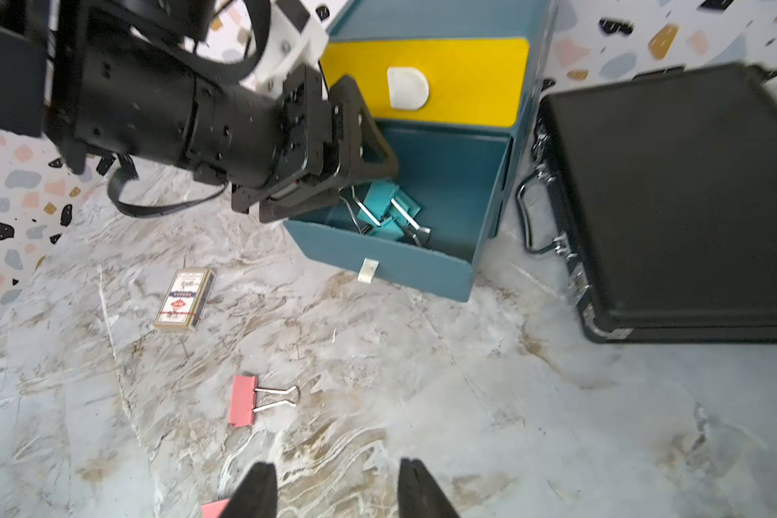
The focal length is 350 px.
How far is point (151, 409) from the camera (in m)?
0.43
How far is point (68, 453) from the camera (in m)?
0.43
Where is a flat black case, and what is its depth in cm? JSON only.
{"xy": [698, 197], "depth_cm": 31.7}
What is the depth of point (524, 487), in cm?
29.8
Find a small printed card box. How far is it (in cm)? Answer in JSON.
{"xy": [184, 298], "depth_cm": 48.6}
